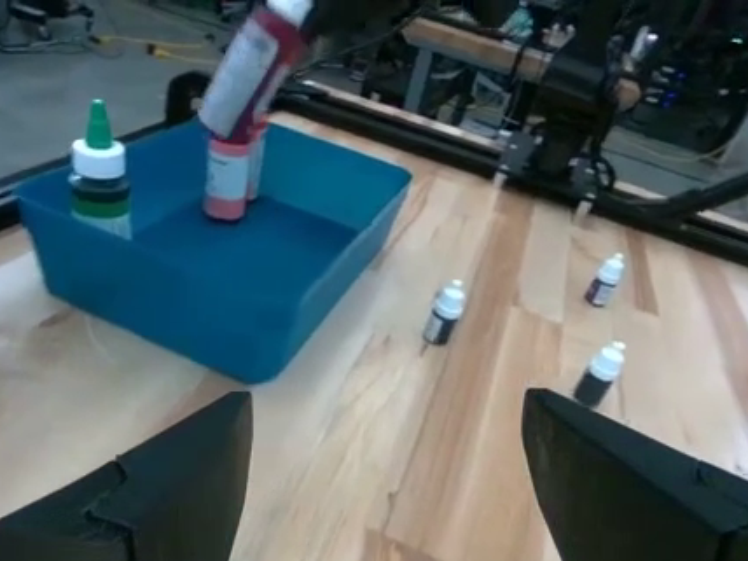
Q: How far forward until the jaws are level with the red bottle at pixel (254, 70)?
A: roughly 0.274 m
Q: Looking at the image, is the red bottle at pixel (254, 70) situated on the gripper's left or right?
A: left
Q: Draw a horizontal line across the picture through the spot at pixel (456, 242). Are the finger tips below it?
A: yes
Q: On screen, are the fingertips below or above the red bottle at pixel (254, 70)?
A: below
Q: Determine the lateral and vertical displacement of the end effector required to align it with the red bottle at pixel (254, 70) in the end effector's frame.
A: 0.064 m to the left; 0.081 m up
